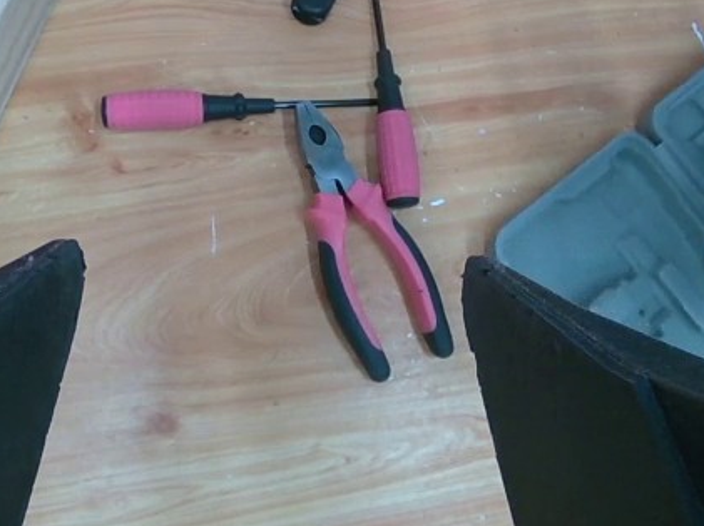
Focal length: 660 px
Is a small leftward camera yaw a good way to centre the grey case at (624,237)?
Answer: No
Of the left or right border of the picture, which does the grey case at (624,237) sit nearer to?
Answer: Right
